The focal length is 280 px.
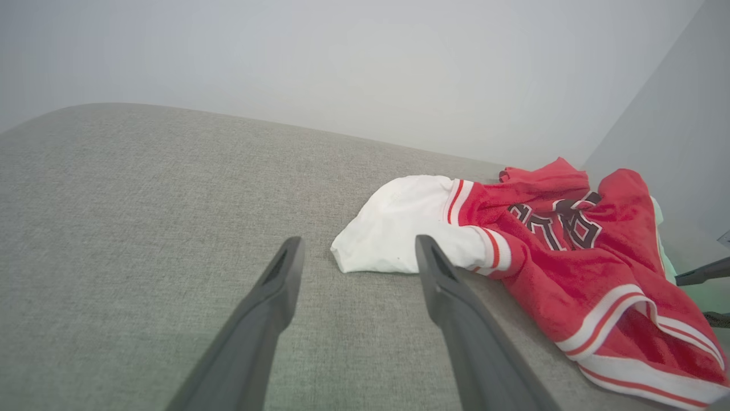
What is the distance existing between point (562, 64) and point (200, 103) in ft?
2.265

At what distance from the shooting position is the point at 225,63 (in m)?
0.452

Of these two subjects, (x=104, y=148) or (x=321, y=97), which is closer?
(x=104, y=148)

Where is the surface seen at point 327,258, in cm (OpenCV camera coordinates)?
(-2.6, 4.3, 20.4)

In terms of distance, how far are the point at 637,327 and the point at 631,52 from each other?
0.638 metres

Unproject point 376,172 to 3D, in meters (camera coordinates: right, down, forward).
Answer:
(0.014, -0.028, 0.306)

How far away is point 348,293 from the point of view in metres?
0.187

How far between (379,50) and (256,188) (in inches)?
13.94

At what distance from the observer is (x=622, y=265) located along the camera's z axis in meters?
0.206

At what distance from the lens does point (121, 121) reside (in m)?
0.311

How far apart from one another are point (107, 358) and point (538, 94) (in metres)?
0.725

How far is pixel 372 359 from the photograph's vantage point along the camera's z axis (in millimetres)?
161

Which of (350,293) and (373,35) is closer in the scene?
(350,293)

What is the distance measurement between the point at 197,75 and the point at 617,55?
80.8 centimetres

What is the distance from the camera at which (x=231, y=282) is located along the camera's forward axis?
177 millimetres

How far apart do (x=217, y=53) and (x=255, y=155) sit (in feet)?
0.882

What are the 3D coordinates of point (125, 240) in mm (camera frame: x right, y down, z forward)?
(-162, 29, 188)

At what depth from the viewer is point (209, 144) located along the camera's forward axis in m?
0.296

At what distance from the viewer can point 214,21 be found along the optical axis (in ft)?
1.364

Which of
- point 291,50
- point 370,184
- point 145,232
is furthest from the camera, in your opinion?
point 291,50

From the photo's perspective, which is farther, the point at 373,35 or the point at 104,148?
the point at 373,35

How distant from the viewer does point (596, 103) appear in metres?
0.612

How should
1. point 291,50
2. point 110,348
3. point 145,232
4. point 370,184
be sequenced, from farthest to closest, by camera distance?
point 291,50
point 370,184
point 145,232
point 110,348
